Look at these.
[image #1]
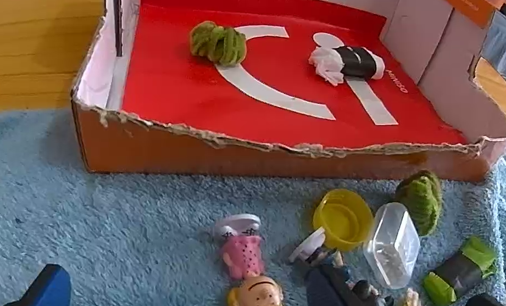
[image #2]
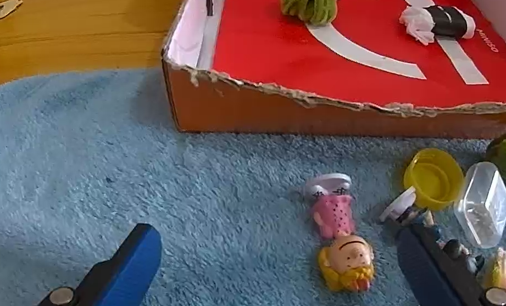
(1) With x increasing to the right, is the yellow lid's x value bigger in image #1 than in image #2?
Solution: No.
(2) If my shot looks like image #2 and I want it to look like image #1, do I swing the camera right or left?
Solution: Right.
